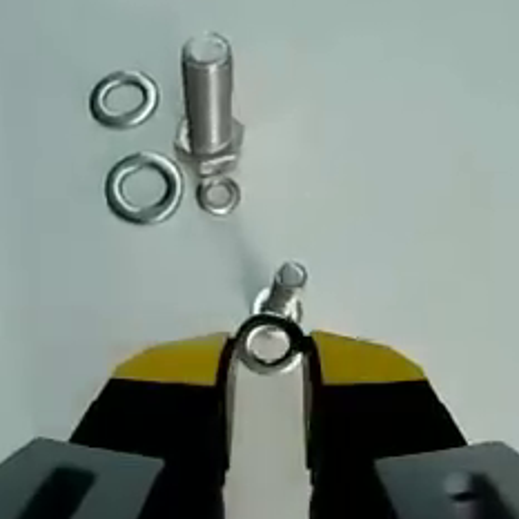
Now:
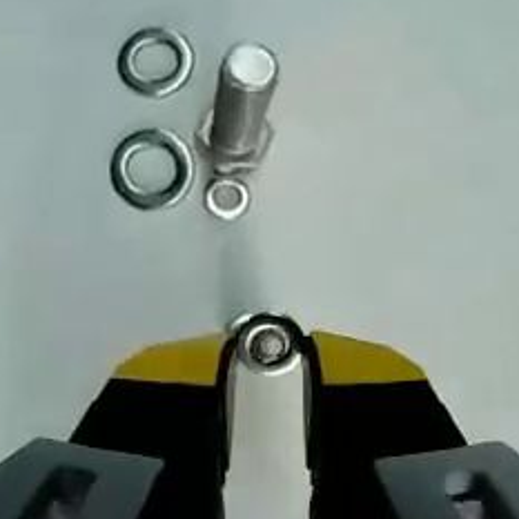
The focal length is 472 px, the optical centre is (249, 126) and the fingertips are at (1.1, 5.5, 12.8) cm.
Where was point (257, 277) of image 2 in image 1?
[259, 266]
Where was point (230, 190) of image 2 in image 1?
[219, 188]
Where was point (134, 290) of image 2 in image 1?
[150, 299]
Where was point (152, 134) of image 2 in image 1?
[136, 158]
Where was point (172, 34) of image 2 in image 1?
[133, 74]
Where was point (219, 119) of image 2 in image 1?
[192, 119]
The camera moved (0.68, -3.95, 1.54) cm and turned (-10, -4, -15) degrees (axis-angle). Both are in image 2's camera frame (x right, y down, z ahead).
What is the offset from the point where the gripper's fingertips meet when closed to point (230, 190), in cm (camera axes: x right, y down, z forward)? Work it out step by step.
Same point in image 1: (219, 188)
Lens distortion: small
Without the rotation = (219, 188) rotated by (10, 4, 15) degrees = (248, 101)
Parallax in y = 101 - 190 = -89 px
Pixels from centre = 101 - 126 = -25 px
Depth = (focal length · move down - pixels from centre · move ahead) / parallax = (472 · (-3.95) - (-25) · 1.54) / (-89) = (-1864.4 - (-38.5)) / (-89) = -1825.9 / (-89) = 20.5 cm
Right of the camera = (x - centre x) · depth / focal length = (230 - 249) · 20.5 / 472 = -0.8 cm
Down from the camera = (y - centre y) · depth / focal length = (190 - 126) · 20.5 / 472 = 2.8 cm
Offset = (right, down, depth) - fingertips = (-0.8, 2.8, 20.5) - (1.1, 5.5, 12.8) = (-1.9, -2.7, 7.7) cm
Would the fingertips close on that exact spot? no
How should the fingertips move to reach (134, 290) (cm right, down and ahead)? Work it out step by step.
Same point in image 1: (150, 299)
Lens distortion: large, but it mostly cancels out here
Without the rotation = (150, 299) rotated by (10, 4, 15) degrees = (158, 184)
Parallax in y = 184 - 290 = -106 px
Pixels from centre = 184 - 126 = 58 px
Depth = (focal length · move down - pixels from centre · move ahead) / parallax = (472 · (-3.95) - 58 · 1.54) / (-106) = (-1864.4 - 89.32) / (-106) = -1953.72 / (-106) = 18.4 cm
Right of the camera ≈ -4.8 cm
Down from the camera ≈ 6.9 cm
Offset = (right, down, depth) - fingertips = (-4.8, 6.9, 18.4) - (1.1, 5.5, 12.8) = (-5.9, 1.4, 5.6) cm
Would the fingertips close on that exact spot? no
